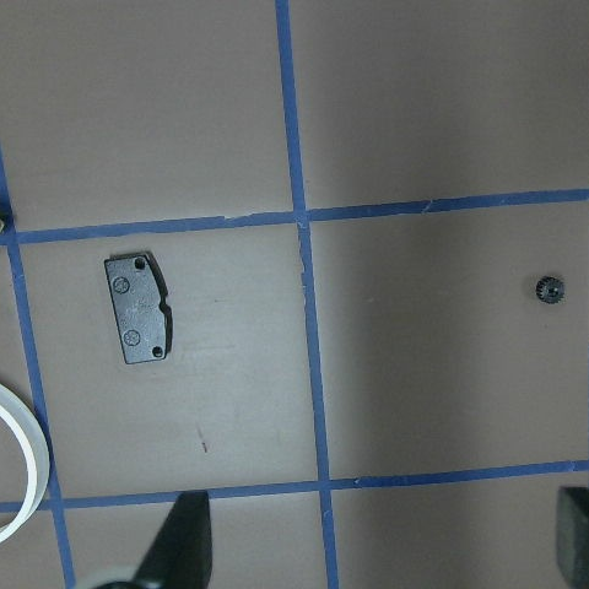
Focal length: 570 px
required end effector move to reach the small black toothed bearing gear at pixel x=549, y=288 (centimeters; count right and down and forward as positive): +16.1, -2.9, +31.6
